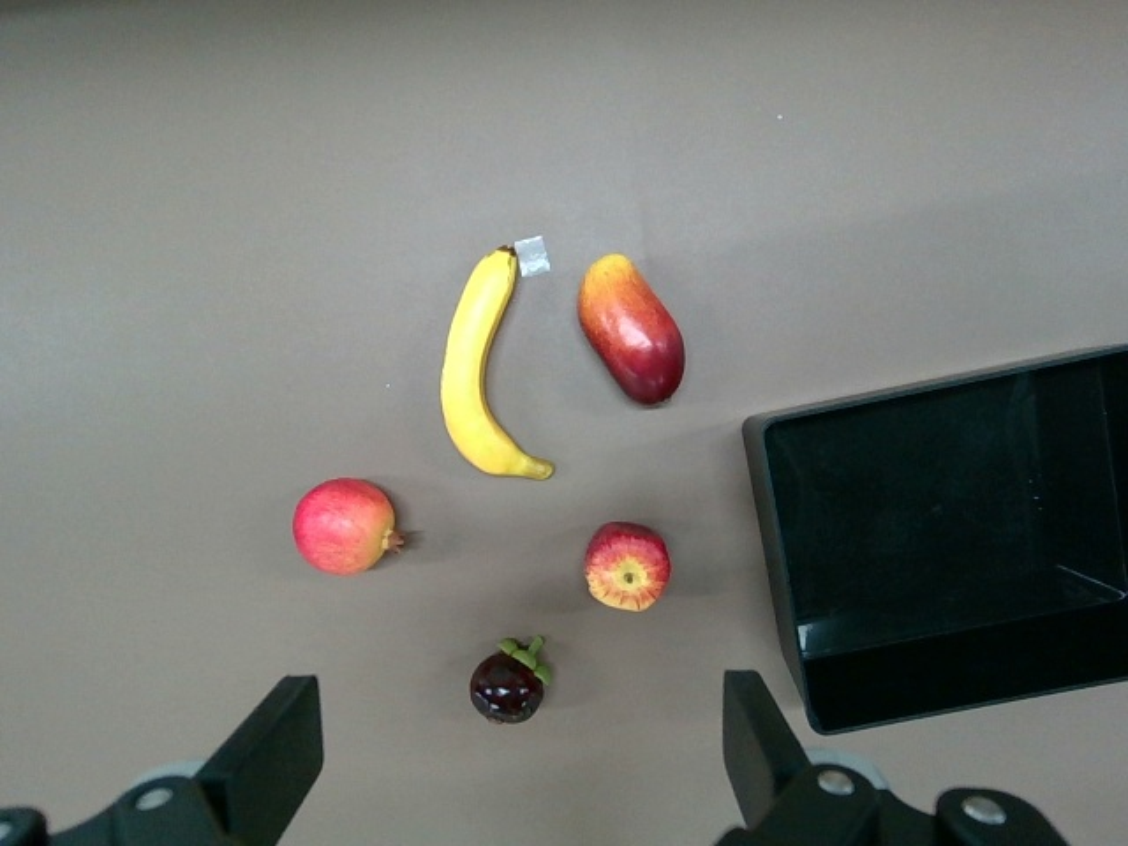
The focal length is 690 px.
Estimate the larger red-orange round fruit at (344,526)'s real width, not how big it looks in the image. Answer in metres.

0.079 m, roughly.

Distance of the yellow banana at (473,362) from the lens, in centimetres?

About 54.0 cm from the camera.

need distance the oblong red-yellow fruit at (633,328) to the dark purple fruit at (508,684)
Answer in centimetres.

Straight line: 30.0 cm.

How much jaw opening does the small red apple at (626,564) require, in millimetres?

Maybe 65 mm.

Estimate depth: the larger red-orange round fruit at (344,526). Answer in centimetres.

It's about 52.7 cm away.

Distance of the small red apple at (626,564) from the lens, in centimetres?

52.5 cm or so.

